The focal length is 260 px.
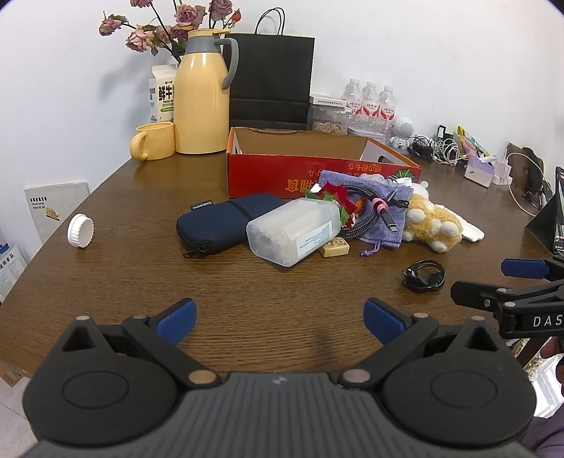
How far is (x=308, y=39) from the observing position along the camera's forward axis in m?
0.574

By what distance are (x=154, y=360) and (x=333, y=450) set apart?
0.188 ft

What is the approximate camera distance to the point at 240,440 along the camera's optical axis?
0.039m

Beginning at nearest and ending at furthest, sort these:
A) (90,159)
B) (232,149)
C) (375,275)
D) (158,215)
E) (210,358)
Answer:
(210,358), (375,275), (158,215), (232,149), (90,159)

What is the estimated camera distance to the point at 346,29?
0.645 meters

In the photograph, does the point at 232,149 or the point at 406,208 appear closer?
the point at 406,208

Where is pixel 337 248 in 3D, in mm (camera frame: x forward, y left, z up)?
(284, -63, -14)

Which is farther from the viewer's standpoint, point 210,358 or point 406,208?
point 406,208

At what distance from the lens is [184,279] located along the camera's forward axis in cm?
24.1

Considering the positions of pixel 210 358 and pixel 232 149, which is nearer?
pixel 210 358

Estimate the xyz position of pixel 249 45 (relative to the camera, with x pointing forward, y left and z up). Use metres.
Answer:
(0.585, 0.086, 0.520)

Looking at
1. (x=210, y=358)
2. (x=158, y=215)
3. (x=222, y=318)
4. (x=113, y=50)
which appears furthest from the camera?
(x=113, y=50)

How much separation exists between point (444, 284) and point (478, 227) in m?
0.241

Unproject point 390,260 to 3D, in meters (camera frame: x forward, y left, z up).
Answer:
(0.291, -0.130, -0.030)

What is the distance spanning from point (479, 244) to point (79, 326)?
485 mm

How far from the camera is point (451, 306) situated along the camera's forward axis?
0.752 feet

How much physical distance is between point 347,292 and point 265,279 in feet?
0.262

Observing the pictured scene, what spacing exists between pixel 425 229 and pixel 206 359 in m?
0.292

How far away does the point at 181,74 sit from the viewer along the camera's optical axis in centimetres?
48.8

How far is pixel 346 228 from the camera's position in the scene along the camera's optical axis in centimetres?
30.1

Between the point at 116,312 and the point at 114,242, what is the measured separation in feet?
0.393

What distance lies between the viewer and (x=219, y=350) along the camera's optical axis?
0.595 ft

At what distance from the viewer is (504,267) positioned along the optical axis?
19.7cm
